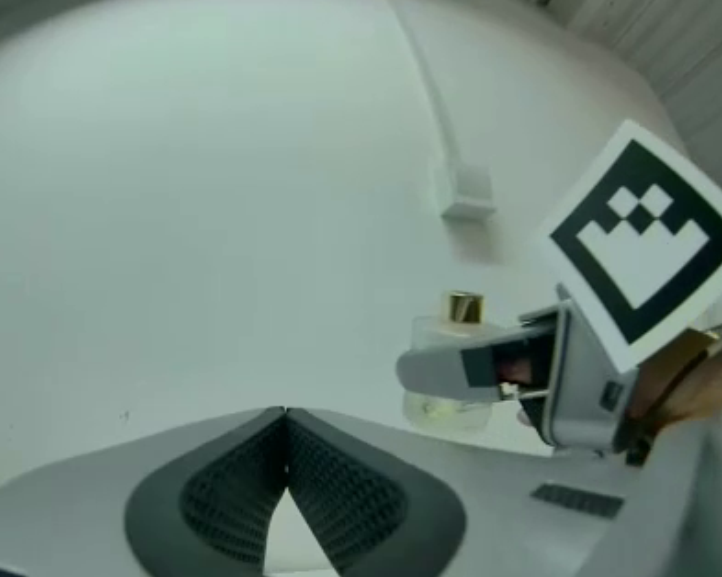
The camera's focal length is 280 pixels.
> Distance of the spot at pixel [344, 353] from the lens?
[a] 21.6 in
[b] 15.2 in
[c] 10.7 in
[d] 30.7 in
b
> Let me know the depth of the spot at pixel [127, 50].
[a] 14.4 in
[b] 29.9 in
a
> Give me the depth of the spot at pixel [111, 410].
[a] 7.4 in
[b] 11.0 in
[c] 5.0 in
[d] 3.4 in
b
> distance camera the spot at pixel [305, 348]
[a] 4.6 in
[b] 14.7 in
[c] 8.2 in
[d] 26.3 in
b
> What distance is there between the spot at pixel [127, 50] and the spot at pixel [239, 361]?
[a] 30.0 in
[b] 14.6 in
a
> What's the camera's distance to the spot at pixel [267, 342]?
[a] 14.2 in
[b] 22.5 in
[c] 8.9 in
a
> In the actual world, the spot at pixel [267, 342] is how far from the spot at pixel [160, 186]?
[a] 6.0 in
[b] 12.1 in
b
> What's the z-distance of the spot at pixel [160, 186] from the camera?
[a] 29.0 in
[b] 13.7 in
b
